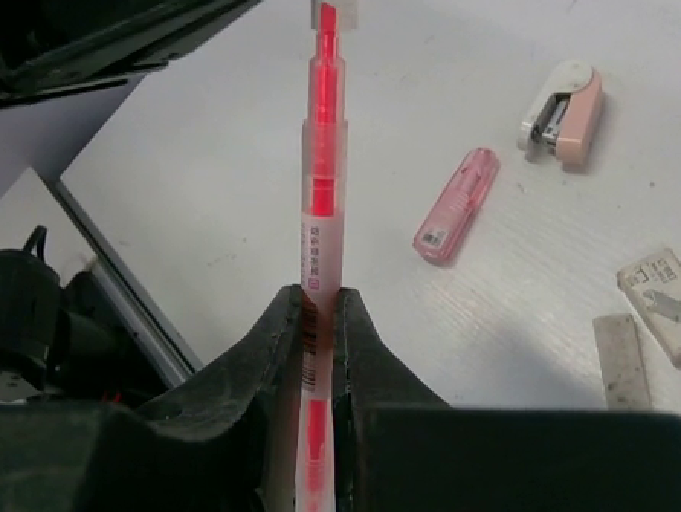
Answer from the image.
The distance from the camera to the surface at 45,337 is 0.391 metres.
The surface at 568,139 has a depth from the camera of 0.360 metres.
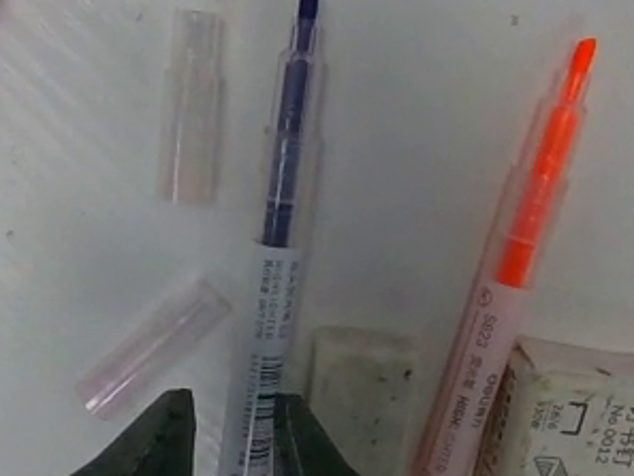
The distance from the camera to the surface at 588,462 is 0.162 metres.
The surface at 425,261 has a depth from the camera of 0.164 metres.
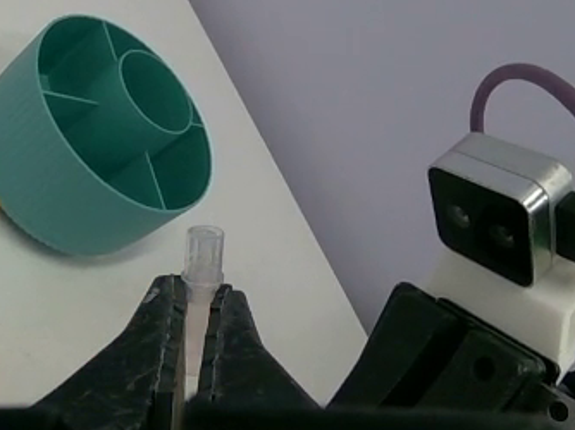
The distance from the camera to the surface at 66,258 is 0.458 metres.
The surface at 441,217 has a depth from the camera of 0.241 metres.
